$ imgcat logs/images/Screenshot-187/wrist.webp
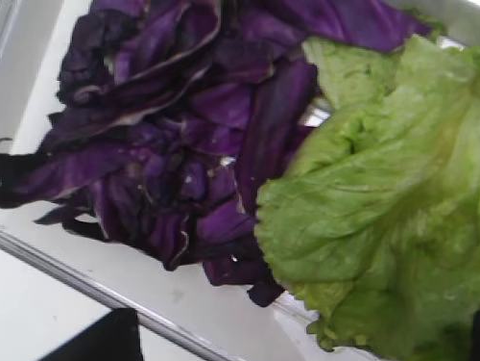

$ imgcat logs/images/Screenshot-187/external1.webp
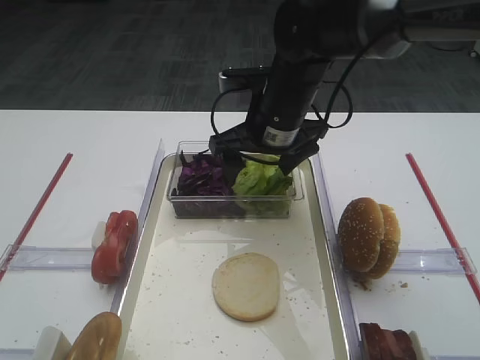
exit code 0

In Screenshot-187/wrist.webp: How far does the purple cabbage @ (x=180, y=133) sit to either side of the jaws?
left 0.046 metres

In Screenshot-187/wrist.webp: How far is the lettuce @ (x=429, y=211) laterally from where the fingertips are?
right 0.043 metres

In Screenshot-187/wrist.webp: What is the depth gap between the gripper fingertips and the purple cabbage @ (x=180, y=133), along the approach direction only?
0.073 metres

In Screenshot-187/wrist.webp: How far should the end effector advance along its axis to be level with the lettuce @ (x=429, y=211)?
0.052 metres

